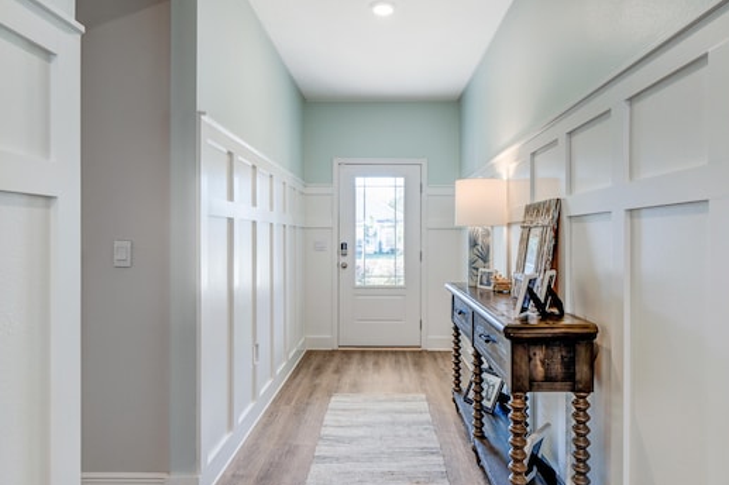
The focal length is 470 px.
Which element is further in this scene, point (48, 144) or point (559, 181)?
point (559, 181)

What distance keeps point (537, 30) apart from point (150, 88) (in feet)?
6.32

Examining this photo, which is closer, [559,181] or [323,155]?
[559,181]

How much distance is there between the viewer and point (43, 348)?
45.7 inches

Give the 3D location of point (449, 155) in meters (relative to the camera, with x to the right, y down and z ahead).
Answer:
(0.92, -0.93, 4.95)

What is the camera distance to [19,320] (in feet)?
3.58

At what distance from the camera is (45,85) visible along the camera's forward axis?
1.15 meters

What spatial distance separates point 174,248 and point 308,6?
1799 millimetres

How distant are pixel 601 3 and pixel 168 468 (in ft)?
8.56

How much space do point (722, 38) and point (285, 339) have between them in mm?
3574

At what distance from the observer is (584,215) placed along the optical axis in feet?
5.89

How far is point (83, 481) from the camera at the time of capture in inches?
86.6

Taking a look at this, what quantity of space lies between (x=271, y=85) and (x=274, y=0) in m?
0.75

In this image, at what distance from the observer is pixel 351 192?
5.01 meters

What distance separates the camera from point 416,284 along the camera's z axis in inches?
198

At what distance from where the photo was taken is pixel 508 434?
240cm

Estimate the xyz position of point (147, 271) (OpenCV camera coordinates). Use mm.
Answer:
(-981, 129, 2161)

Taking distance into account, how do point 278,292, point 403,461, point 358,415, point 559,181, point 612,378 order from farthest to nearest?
point 278,292, point 358,415, point 403,461, point 559,181, point 612,378

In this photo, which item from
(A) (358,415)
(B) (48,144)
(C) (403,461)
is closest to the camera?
(B) (48,144)

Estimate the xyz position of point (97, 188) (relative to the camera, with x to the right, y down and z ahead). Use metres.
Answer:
(-1.22, -0.25, 2.18)

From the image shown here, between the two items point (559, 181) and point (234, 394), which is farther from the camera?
point (234, 394)

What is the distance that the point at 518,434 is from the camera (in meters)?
1.70

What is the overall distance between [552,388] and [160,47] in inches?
85.3
